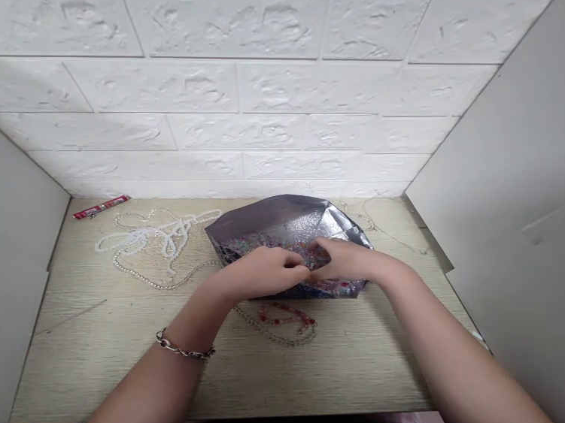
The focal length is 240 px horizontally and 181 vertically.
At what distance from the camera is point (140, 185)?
17.40 inches

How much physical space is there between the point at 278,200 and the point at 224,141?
147 millimetres

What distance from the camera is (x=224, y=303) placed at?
0.683ft

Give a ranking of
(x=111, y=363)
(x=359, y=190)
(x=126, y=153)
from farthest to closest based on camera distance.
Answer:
(x=359, y=190), (x=126, y=153), (x=111, y=363)

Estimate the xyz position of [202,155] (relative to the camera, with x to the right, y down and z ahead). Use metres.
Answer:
(-0.131, -0.122, 0.391)

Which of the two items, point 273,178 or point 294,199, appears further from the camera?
point 273,178

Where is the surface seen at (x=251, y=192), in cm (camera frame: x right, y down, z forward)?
(-6.1, -5.0, 47.5)

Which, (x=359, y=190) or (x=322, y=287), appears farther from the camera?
(x=359, y=190)

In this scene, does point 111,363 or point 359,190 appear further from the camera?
point 359,190

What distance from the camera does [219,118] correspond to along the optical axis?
1.120ft

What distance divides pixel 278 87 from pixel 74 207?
45.0cm

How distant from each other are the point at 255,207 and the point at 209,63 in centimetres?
23.5

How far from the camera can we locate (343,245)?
0.32m

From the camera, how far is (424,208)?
0.43 metres

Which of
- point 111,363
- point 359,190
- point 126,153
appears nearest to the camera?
point 111,363

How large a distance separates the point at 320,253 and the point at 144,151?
35.1cm

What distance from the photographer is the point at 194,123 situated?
34.4 cm

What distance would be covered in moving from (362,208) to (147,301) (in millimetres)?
412

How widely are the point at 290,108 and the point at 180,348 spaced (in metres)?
0.38

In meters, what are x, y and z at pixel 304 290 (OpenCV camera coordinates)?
(0.027, 0.126, 0.286)

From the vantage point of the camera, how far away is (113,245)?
1.189 feet

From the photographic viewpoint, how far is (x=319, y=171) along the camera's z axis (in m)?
0.44

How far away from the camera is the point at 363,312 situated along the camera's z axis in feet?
1.01
